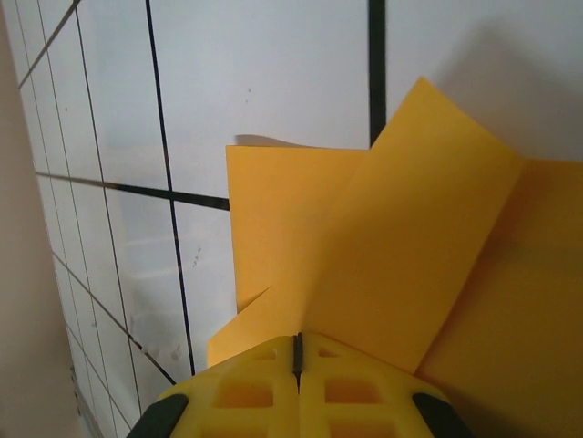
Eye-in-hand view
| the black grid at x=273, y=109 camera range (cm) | 9.0 |
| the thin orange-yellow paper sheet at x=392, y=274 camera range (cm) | 7.0 |
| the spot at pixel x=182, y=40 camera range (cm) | 11.7 |
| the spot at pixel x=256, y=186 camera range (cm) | 9.7 |
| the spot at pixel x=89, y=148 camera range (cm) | 23.1 |
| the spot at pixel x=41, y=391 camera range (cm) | 52.3 |
